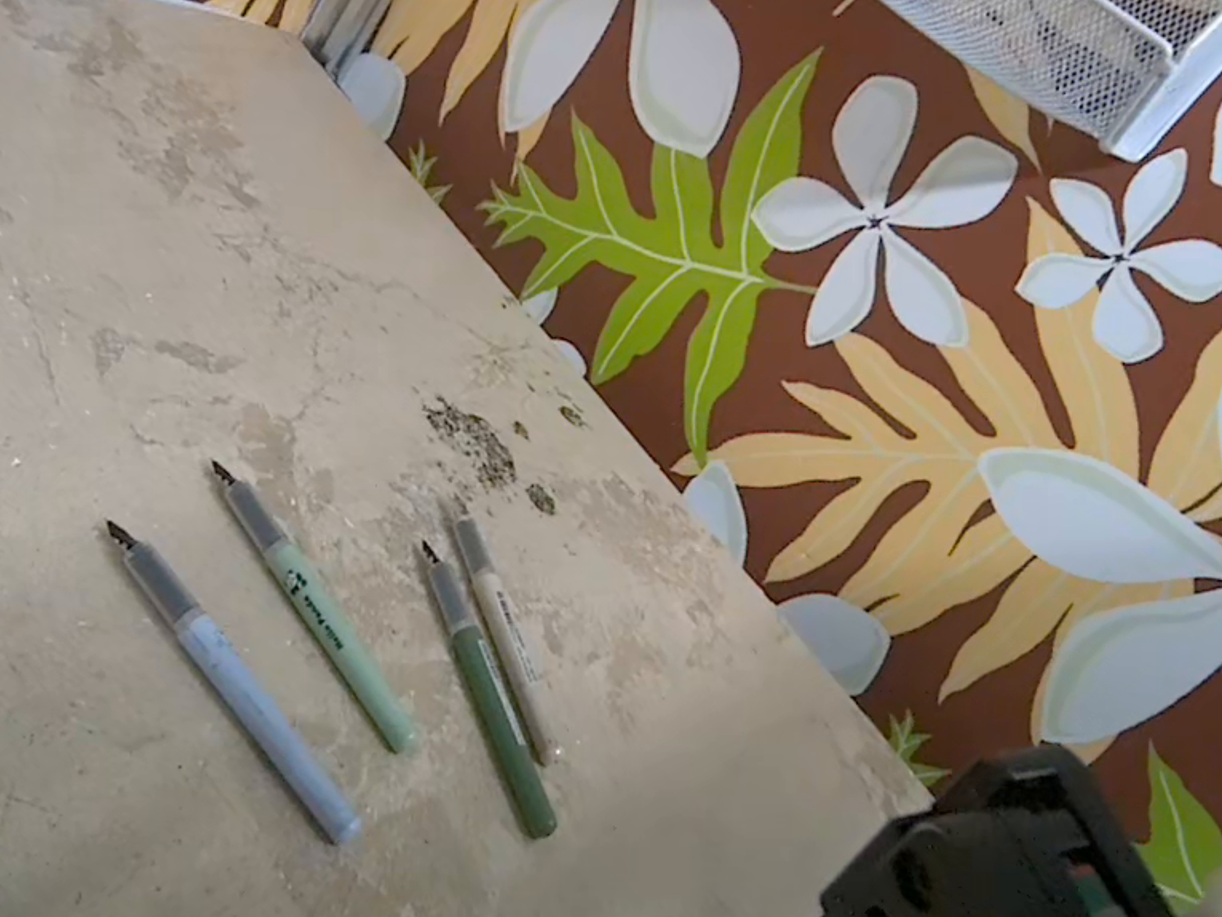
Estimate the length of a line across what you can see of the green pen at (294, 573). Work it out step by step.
Actual size ≈ 12.0 cm
Edges: (220, 464), (412, 747)
Size in the image = √((412 − 220)² + (747 − 464)²) = 342 px
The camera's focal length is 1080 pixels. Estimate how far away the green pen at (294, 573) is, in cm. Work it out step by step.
Depth = focal length × actual size / size in the image = 1080 × 12.0 / 342 = 37.9 cm
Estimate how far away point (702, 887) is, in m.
0.424
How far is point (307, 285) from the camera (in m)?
0.536
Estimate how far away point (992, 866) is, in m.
0.136
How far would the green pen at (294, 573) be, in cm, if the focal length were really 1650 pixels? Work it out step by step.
Depth = focal length × actual size / size in the image = 1650 × 12.0 / 342 = 57.9 cm
